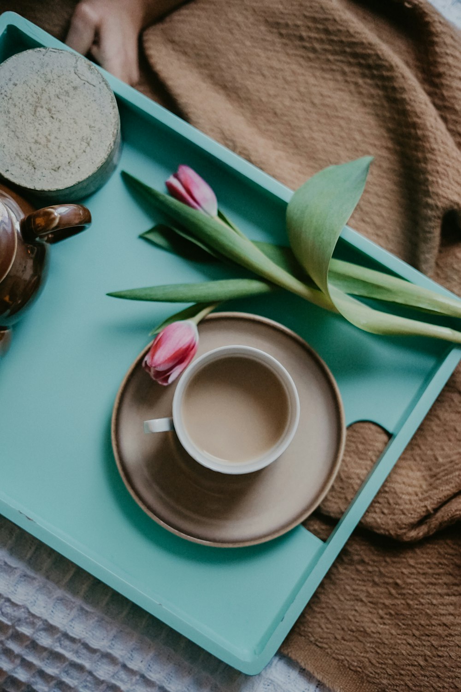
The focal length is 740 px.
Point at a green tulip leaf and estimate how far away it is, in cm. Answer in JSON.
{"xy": [227, 241], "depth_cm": 47.9}
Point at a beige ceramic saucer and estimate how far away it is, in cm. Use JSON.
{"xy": [215, 491], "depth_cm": 47.9}
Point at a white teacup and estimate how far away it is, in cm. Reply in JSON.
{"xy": [233, 409], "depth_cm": 48.1}
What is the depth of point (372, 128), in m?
0.56
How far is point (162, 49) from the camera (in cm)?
55.7
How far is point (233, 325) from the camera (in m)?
0.49
